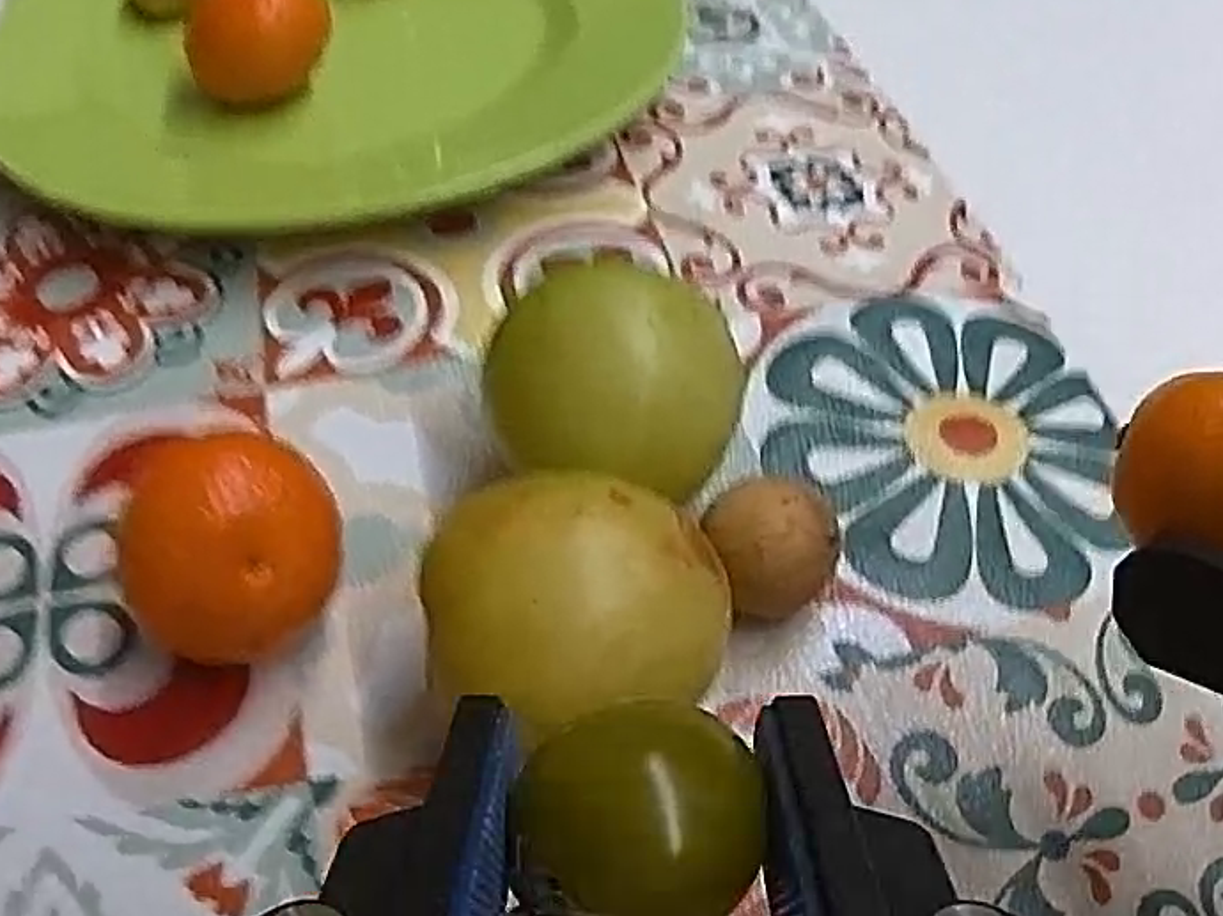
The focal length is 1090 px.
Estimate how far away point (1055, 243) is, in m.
0.286
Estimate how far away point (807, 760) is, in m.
0.106
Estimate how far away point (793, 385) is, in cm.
24.1
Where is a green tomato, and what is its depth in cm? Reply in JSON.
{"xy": [642, 810], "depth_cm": 10.1}
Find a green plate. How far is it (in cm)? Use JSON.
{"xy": [534, 34], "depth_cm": 31.5}
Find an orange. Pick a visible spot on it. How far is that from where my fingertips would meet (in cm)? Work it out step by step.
Where the fingertips would meet: at (633, 735), depth ≈ 13.1 cm
Orange: at (227, 530), depth ≈ 16.5 cm
Forward = object depth - fingertip depth = 16.5 - 13.1 = 3.4 cm
Right of the fingertips ≈ -6.5 cm
Down from the fingertips ≈ -2.2 cm
Total distance = √(forward² + right² + down²) = √(3.4² + (-6.5)² + (-2.2)²) = 7.7 cm
